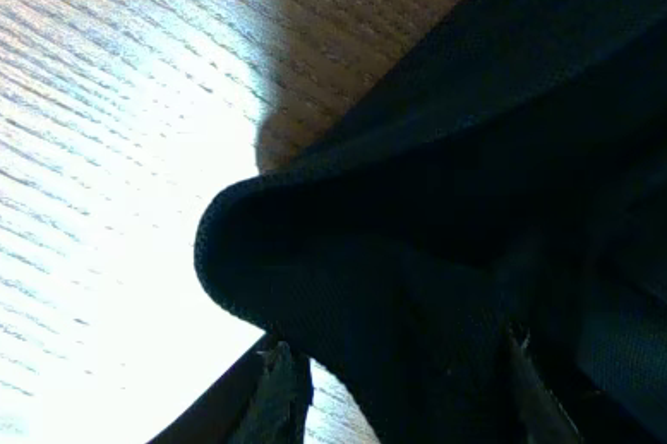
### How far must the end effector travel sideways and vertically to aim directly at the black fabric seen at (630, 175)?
Right: 4.7 cm; up: 1.7 cm.

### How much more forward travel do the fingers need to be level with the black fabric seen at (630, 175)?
3.0 cm.

